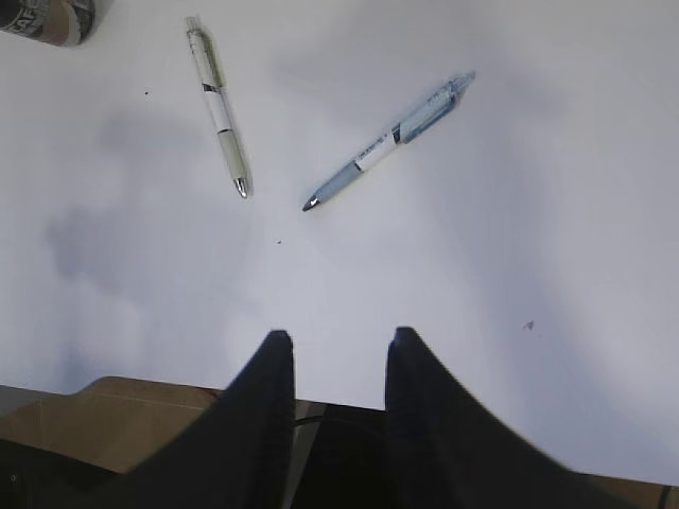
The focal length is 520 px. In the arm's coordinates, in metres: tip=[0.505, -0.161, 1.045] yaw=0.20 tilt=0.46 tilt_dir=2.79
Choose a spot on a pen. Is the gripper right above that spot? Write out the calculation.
Pen: pixel (441, 103)
Spot straight below the gripper: (474, 205)
Offset right in the picture: about -0.025 m
Offset up in the picture: about 0.067 m
Picture right, in the arm's axes = (cos(yaw), sin(yaw)) = (cos(0.20), sin(0.20)) = (0.980, 0.199)
Picture up, in the arm's axes = (-sin(yaw), cos(yaw)) = (-0.199, 0.980)
Move = offset right * picture right + offset up * picture up = -0.025 * (0.980, 0.199) + 0.067 * (-0.199, 0.980) = (-0.038, 0.061) m
Goal = tip + move = (0.505, -0.161) + (-0.038, 0.061) = (0.467, -0.100) m
Distance to move = sqrt((-0.038)^2 + 0.061^2) = 0.072 m
Lined up (within 0.02 m)? 0.072 >= 0.02, so no
